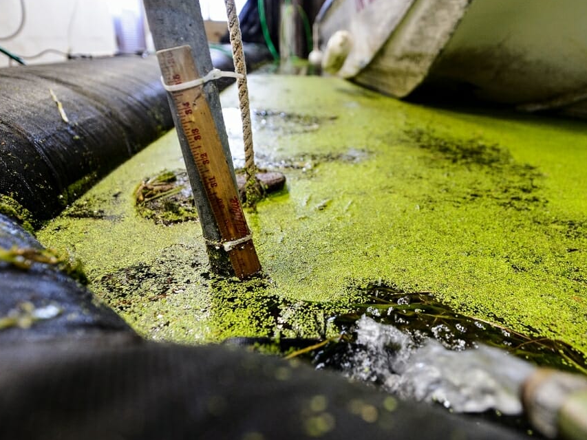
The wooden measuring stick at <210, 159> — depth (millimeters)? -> 397 millimeters
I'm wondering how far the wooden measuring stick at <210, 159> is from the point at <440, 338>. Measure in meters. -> 0.280 meters
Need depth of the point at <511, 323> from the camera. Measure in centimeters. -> 43.4 centimeters
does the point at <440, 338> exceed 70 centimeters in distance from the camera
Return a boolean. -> False
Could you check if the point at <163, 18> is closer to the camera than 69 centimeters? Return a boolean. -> True
